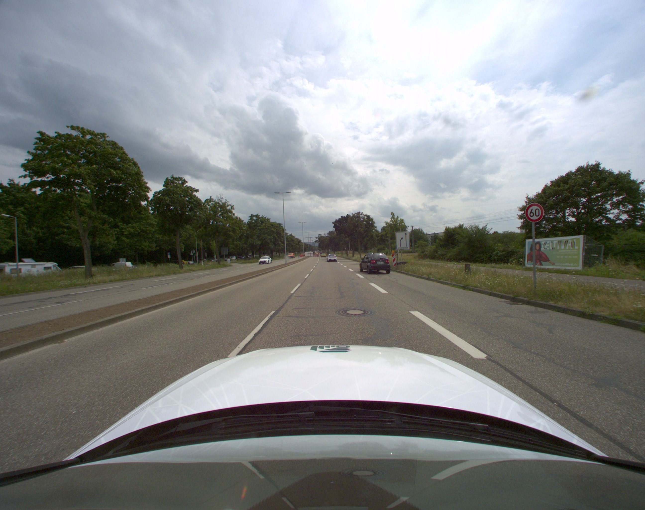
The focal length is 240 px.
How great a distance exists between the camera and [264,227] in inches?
2823

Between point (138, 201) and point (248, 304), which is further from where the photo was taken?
point (138, 201)

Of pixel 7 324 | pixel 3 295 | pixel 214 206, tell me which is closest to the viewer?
pixel 7 324

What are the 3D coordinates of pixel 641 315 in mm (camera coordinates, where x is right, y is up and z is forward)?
(6523, -1274, 5009)

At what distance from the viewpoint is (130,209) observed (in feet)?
68.5

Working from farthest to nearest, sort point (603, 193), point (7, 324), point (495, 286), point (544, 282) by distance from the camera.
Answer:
point (603, 193), point (495, 286), point (544, 282), point (7, 324)

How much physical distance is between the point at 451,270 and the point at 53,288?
24.5 meters

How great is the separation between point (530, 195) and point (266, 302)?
38880 mm

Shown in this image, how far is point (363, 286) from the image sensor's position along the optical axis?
11.3 m

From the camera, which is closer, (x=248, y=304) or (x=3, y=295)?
(x=248, y=304)

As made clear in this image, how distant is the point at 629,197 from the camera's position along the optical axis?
80.4ft

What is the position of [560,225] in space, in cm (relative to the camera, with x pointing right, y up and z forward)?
(2629, 315, 2719)

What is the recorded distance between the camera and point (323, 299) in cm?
827

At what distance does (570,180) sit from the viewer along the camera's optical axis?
2741 cm

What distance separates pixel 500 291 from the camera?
8.48 m

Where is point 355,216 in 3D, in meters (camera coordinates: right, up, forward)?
(5.62, 7.21, 47.03)

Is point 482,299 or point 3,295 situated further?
point 3,295

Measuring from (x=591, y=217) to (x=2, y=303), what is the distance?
45.0 meters

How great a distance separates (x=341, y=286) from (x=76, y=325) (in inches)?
338

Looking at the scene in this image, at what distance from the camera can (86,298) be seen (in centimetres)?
1064

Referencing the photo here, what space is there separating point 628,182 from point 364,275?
103 feet

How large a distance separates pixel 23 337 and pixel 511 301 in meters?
11.9

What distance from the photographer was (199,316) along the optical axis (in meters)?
6.29
